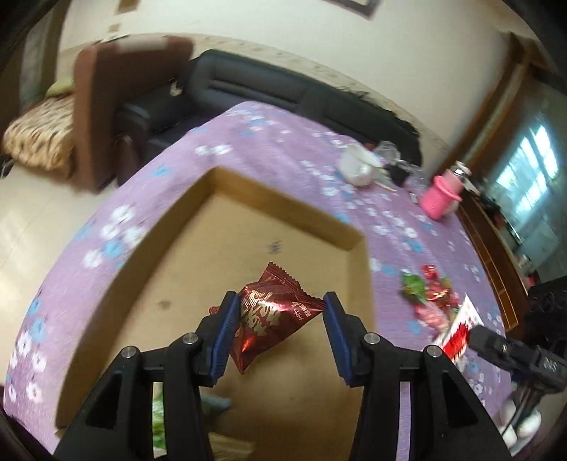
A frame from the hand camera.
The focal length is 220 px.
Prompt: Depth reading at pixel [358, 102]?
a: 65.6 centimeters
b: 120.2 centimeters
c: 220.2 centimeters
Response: b

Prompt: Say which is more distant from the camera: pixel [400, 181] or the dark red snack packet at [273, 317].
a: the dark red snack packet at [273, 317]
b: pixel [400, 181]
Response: b

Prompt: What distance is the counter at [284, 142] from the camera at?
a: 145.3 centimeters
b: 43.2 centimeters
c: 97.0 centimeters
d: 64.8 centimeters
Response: b

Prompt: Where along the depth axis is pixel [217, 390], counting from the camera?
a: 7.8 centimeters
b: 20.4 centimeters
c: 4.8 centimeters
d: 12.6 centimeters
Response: d

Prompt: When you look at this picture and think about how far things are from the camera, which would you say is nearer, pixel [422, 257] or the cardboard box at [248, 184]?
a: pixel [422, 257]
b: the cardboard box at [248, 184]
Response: b

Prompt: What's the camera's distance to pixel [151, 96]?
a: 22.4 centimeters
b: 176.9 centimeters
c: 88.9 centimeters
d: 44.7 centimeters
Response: c

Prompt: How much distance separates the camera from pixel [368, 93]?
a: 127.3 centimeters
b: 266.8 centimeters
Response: a

